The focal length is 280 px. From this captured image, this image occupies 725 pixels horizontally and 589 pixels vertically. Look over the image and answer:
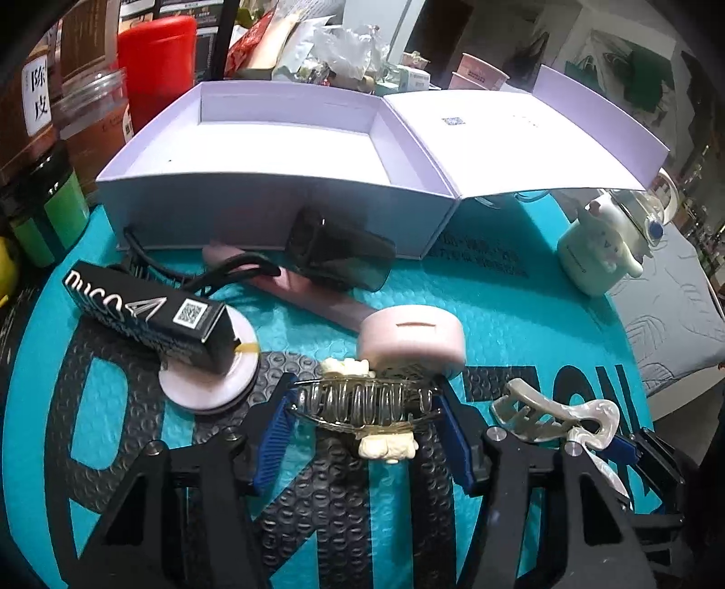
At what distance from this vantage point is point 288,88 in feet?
0.78

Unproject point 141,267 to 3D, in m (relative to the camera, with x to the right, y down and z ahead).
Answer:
(-0.119, -0.021, 0.116)

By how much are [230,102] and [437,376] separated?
1.134 ft

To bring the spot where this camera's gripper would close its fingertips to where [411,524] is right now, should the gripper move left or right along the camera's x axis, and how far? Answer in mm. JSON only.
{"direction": "right", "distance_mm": 24}

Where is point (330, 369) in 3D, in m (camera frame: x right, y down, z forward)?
(-0.011, 0.023, 0.101)

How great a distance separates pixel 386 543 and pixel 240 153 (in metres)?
0.31

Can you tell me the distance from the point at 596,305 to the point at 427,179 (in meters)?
0.29

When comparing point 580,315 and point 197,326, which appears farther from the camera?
point 580,315

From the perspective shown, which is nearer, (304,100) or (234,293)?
(234,293)

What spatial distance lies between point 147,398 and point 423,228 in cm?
18.6

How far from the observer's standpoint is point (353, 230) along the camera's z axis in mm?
126

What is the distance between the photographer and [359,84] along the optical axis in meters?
0.39

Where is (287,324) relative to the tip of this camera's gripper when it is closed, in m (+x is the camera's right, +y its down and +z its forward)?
(-0.039, -0.026, 0.013)

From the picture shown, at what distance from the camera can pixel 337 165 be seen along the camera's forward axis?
9.50 inches

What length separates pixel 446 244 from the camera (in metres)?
0.22

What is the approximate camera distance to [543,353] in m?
0.18

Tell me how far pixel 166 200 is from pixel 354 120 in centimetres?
26.1

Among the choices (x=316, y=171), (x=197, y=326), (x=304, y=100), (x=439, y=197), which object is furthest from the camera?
(x=304, y=100)

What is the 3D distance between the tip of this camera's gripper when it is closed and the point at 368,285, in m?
0.05

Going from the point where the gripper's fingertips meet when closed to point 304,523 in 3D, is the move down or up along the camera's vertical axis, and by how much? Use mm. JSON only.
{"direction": "down", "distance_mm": 59}

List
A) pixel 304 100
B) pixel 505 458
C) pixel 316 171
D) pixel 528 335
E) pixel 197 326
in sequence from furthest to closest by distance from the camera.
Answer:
pixel 304 100, pixel 316 171, pixel 528 335, pixel 197 326, pixel 505 458

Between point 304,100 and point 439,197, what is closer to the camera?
point 439,197

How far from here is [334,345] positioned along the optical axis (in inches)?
5.67

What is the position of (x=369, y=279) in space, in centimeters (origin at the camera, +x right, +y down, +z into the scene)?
(0.4, -1.4, 14.0)

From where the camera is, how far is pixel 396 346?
0.10 metres

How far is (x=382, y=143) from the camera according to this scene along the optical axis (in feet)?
0.87

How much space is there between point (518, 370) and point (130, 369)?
236 mm
